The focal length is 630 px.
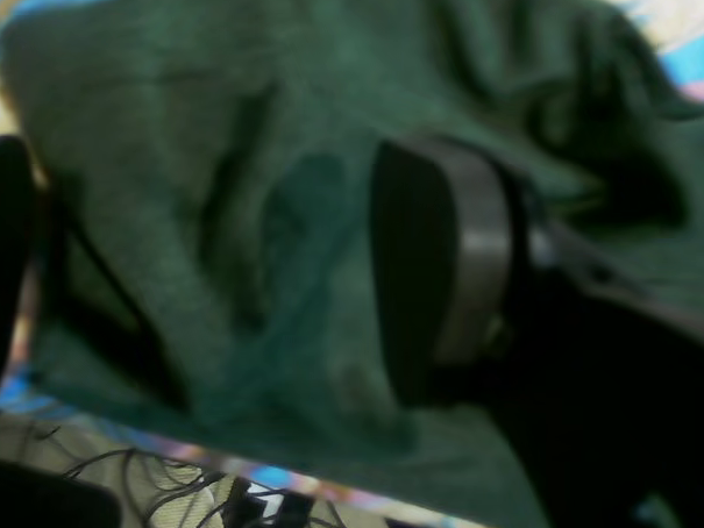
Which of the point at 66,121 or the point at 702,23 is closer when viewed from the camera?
the point at 66,121

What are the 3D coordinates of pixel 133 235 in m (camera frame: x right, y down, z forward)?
(-0.055, -0.007, 0.153)

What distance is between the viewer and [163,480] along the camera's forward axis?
1016mm

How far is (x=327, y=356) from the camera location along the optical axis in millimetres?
173

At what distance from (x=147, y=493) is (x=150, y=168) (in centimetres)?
99.5

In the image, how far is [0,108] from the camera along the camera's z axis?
0.160 meters

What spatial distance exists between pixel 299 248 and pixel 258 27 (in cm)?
5.8

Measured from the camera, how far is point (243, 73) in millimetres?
156

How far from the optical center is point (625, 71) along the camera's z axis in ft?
0.657

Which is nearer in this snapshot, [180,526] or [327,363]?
[327,363]

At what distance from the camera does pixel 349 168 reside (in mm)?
169

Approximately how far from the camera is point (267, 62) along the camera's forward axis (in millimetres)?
156

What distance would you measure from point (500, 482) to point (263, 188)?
112 mm

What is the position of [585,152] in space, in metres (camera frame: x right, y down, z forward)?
(0.063, -0.032, 0.191)

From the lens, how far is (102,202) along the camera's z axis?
15.2cm

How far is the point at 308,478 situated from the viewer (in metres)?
0.184

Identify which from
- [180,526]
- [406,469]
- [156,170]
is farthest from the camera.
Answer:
[180,526]

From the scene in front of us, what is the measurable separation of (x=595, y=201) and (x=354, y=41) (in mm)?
82

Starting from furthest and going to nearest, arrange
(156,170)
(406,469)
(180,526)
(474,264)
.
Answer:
(180,526), (406,469), (156,170), (474,264)

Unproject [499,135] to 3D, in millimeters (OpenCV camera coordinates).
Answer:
(40, -36, 187)

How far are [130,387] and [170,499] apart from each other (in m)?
0.958
